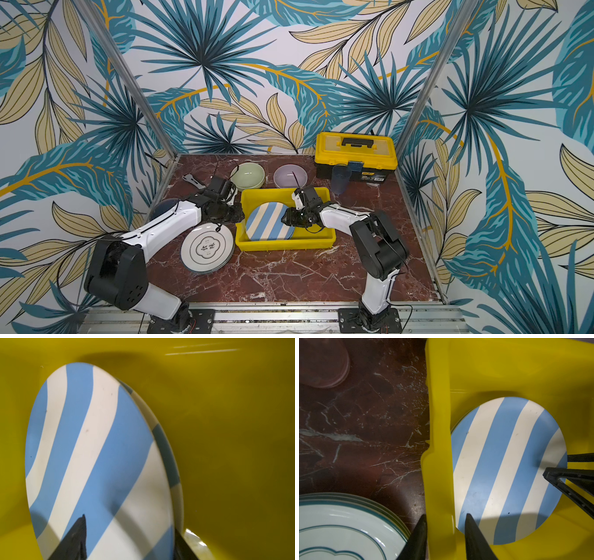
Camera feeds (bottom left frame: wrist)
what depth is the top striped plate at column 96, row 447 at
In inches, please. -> Around 4.1 in
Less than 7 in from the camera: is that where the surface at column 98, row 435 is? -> Yes
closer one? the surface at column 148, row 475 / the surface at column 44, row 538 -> The surface at column 148, row 475
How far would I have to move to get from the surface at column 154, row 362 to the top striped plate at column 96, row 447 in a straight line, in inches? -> Around 2.7 in
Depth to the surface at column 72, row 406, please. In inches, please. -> Around 4.6 in
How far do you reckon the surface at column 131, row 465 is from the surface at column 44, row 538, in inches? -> Around 5.7 in
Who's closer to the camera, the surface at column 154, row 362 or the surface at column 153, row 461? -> The surface at column 153, row 461
